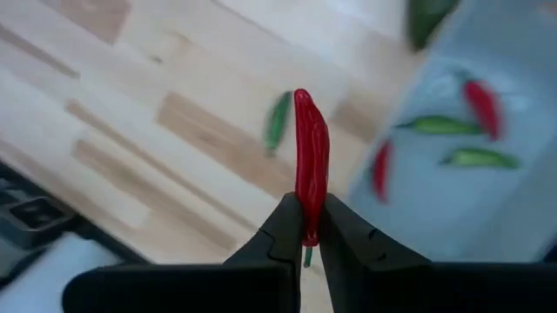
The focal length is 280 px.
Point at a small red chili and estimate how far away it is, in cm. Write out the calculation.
Location: (480, 96)
Edges: (470, 78), (500, 132)
Apparent size = sqrt((500 - 470)^2 + (132 - 78)^2) = 62 px
Physical size: about 5.1 cm
Depth = focal length * physical size / apparent size = 280 * 5.1 / 62 = 23.0 cm
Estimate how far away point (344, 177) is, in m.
0.263
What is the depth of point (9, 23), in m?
0.304
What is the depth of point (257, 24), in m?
0.258
